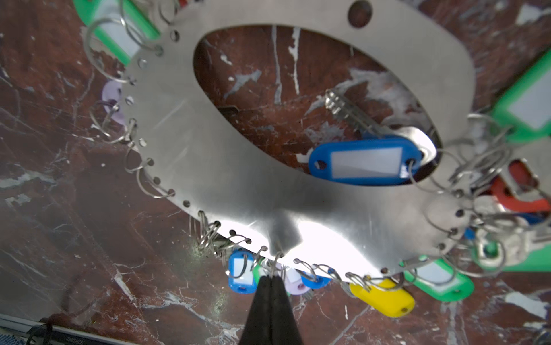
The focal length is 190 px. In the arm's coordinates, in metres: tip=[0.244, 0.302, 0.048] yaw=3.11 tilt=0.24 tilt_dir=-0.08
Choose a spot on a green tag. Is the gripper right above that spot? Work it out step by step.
Green tag: at (437, 272)
Going straight down, the gripper lands at: (272, 260)
Gap right in the picture ≈ 0.088 m
Gap up in the picture ≈ -0.005 m
Picture right, in the arm's axes = (cos(yaw), sin(yaw)) = (cos(3.11), sin(3.11)) = (-1.000, 0.032)
Picture up, in the arm's axes = (-sin(yaw), cos(yaw)) = (-0.032, -1.000)
Move = gap right * picture right + gap up * picture up = 0.088 * (-1.000, 0.032) + (-0.005) * (-0.032, -1.000) = (-0.088, 0.008) m
Goal = tip + move = (0.244, 0.302) + (-0.088, 0.008) = (0.156, 0.310) m
Length of the move = sqrt((-0.088)^2 + 0.008^2) = 0.088 m
Lined up (within 0.02 m)? 0.088 >= 0.02, so no
